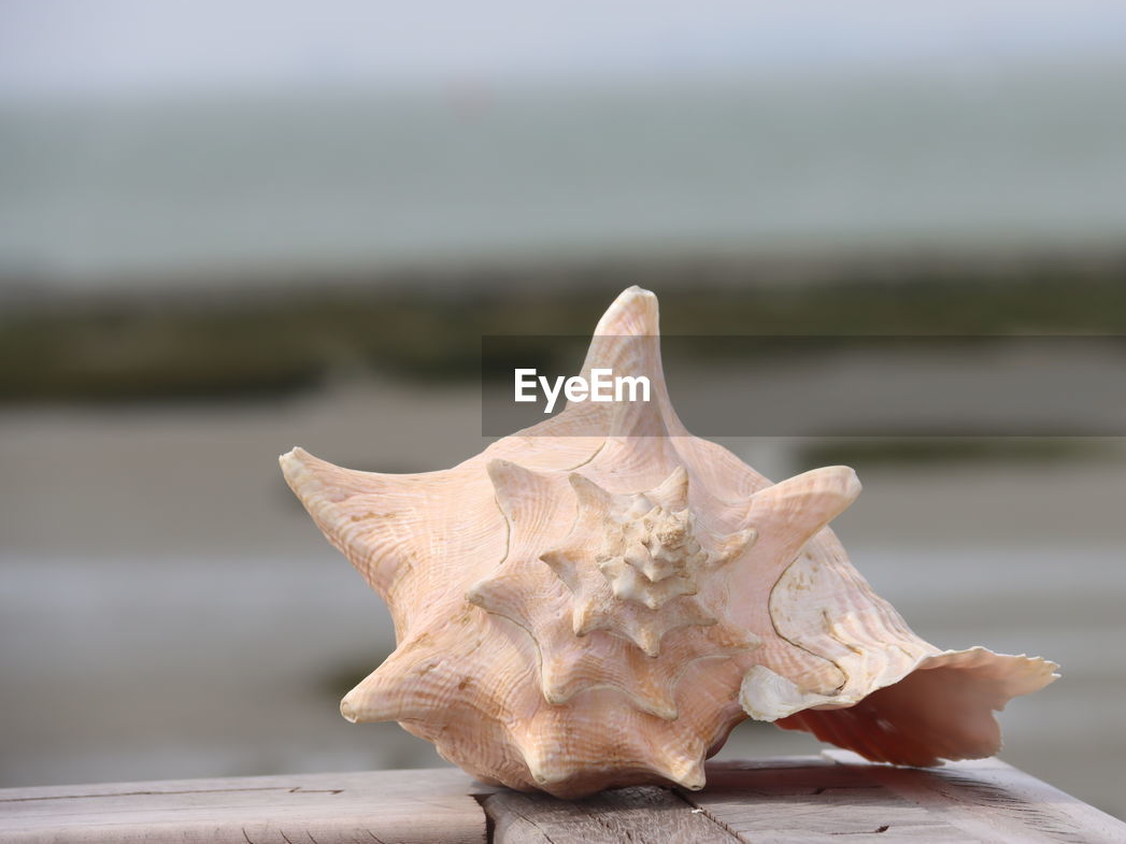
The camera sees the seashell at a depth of 42.6 cm.
